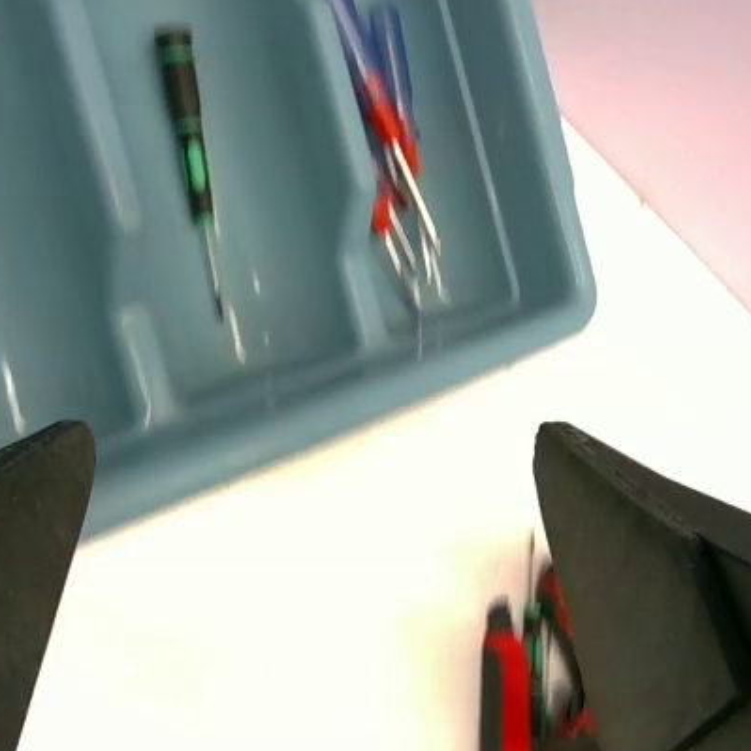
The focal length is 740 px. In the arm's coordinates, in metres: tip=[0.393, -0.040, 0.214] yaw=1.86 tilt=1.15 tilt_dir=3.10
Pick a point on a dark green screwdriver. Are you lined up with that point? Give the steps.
Dark green screwdriver: pixel (174, 40)
Spot straight below the gripper: (49, 455)
Gap right in the picture ≈ 0.042 m
Gap up in the picture ≈ 0.199 m
Picture right, in the arm's axes = (cos(yaw), sin(yaw)) = (cos(1.86), sin(1.86)) = (-0.285, 0.958)
Picture up, in the arm's axes = (-sin(yaw), cos(yaw)) = (-0.958, -0.285)
Move = gap right × picture right + gap up × picture up = 0.042 × (-0.285, 0.958) + 0.199 × (-0.958, -0.285) = (-0.203, -0.016) m
New position = tip + move = (0.393, -0.040) + (-0.203, -0.016) = (0.190, -0.056) m
Distance to move = √((-0.203)² + (-0.016)²) = 0.204 m
Lined up (within 0.02 m)? 0.204 ≥ 0.02, so no
